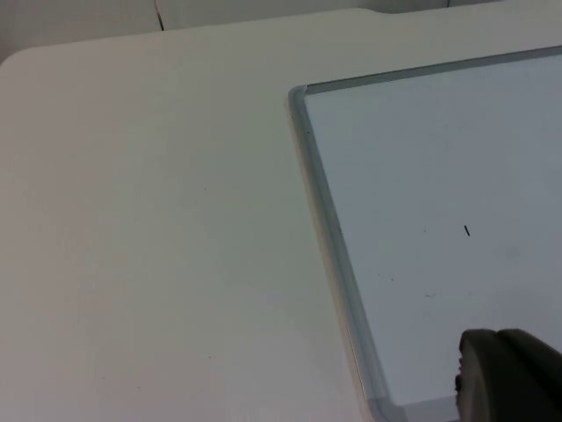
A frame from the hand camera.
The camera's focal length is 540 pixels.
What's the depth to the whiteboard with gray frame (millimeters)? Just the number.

499

